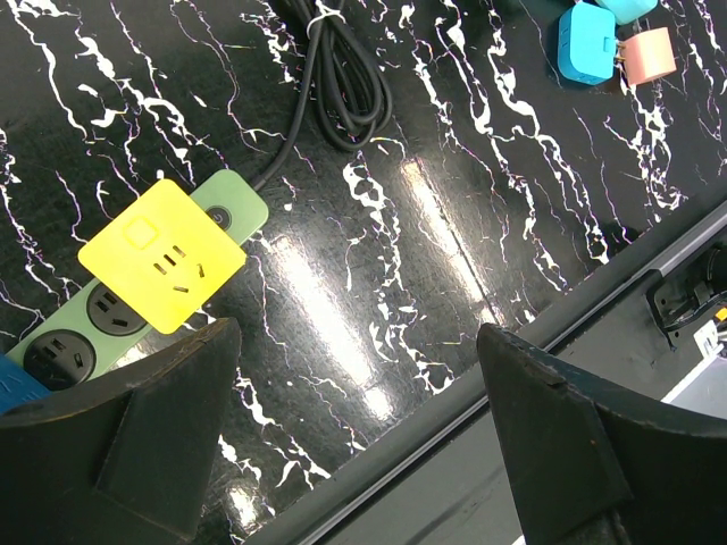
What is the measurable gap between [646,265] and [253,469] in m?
0.434

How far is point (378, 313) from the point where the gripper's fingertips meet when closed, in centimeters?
20.9

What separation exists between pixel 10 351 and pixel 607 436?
305mm

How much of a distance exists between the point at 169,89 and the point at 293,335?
195 mm

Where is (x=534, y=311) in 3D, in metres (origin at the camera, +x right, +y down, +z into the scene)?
(0.156, 0.032, 0.408)

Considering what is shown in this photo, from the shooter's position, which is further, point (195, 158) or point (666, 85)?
point (666, 85)

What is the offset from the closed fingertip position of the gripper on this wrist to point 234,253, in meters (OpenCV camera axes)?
(-0.067, -0.031, 0.083)

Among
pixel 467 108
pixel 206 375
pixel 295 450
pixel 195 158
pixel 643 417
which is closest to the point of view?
pixel 643 417

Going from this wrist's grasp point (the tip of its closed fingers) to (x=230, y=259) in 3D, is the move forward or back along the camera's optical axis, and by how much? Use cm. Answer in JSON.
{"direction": "forward", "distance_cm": 8.3}

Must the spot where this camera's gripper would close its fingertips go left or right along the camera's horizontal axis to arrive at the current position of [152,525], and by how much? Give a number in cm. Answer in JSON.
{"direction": "left", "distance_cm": 4.2}

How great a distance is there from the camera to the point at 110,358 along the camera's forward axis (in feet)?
0.884

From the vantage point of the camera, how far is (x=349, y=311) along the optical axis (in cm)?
34.9

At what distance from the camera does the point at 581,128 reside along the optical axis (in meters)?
0.423

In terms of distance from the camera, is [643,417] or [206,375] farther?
[206,375]

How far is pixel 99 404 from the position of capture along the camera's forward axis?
0.076 m

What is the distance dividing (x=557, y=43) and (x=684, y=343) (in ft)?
1.104

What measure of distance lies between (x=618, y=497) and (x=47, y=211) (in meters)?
0.332

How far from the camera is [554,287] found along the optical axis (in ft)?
1.364

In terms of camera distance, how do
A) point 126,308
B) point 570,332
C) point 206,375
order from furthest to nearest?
point 570,332 → point 126,308 → point 206,375

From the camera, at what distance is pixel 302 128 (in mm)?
335

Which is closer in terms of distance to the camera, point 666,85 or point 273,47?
point 273,47

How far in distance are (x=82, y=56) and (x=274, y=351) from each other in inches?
9.29

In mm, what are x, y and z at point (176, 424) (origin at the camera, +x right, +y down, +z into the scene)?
(-43, 34, 101)

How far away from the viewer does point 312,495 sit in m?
0.344

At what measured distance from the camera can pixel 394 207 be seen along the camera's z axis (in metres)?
0.361

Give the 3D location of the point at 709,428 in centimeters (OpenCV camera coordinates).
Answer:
(5.1, 2.2, 6.5)

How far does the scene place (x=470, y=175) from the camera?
0.384 meters
